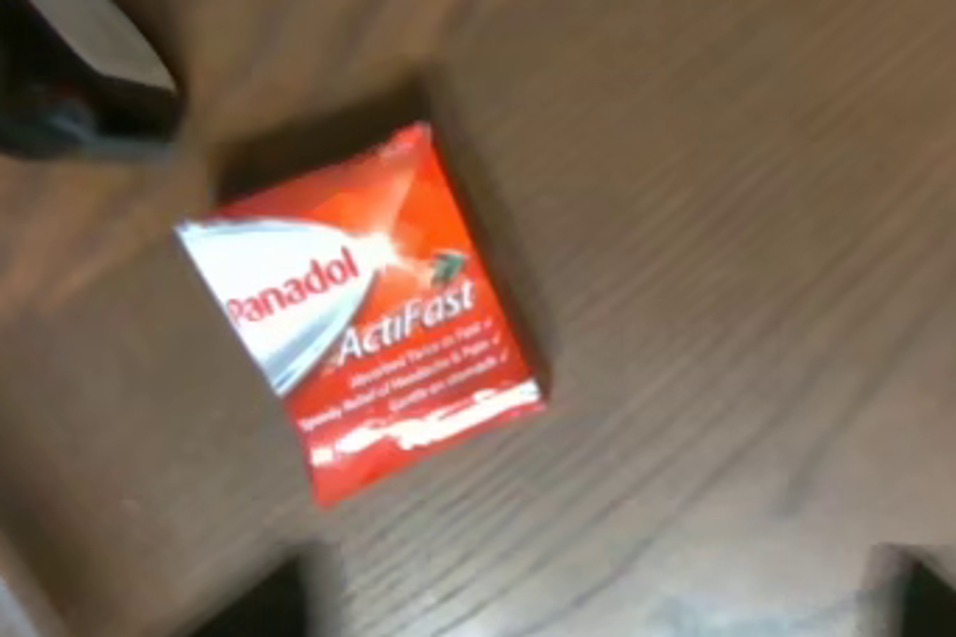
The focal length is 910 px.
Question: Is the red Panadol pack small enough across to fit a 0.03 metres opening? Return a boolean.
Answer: false

